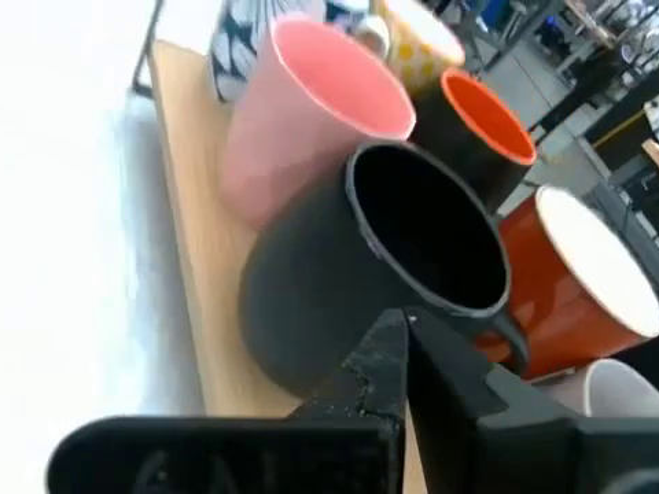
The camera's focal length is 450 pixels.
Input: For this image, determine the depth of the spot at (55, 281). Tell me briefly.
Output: The depth is 23.7 cm.
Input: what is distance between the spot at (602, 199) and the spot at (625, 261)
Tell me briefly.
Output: I'd say 238.4 cm.
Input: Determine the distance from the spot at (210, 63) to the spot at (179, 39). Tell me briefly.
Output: Looks like 14.4 cm.
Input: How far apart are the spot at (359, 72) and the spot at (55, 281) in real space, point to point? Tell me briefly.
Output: approx 19.8 cm
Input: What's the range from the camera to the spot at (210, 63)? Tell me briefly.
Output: The spot at (210, 63) sits about 30.1 cm away.
